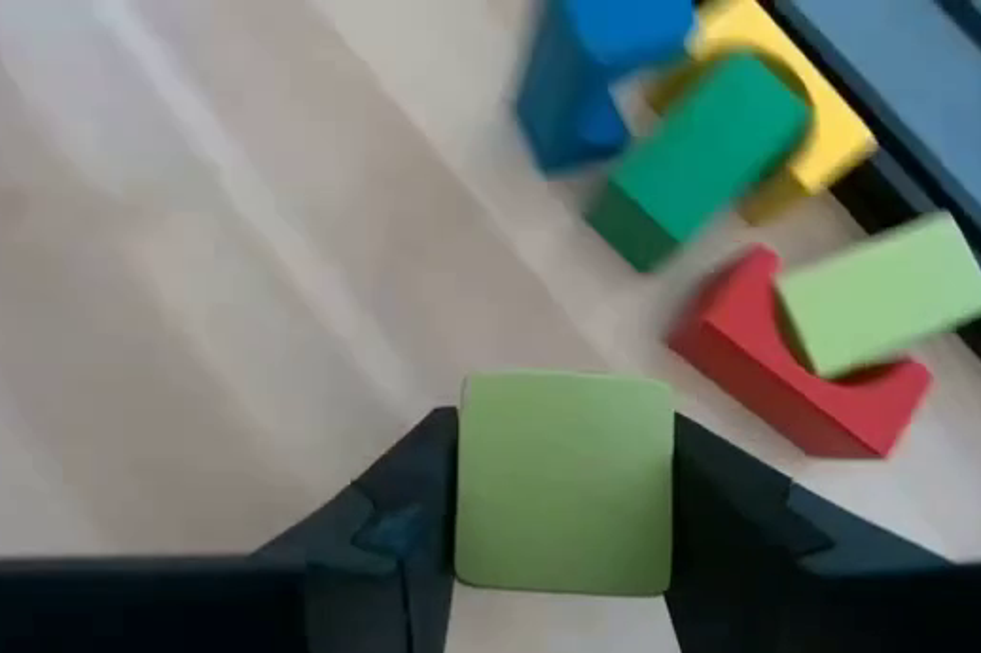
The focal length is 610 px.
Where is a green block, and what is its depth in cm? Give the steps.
Position in the image: (565, 434)
Edge pixels: (562, 591), (569, 373)
Size in pixels = √((569 - 562)² + (591 - 373)²) = 218 px
Actual size ≈ 2.9 cm
Depth = focal length × actual size / size in pixels = 610 × 2.9 / 218 = 8.1 cm
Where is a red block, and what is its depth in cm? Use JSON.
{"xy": [841, 417], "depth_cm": 16.0}
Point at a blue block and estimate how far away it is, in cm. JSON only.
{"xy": [603, 38], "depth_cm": 14.2}
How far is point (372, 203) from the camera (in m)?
0.19
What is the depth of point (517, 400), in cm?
8.4
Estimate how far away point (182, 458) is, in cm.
17.1
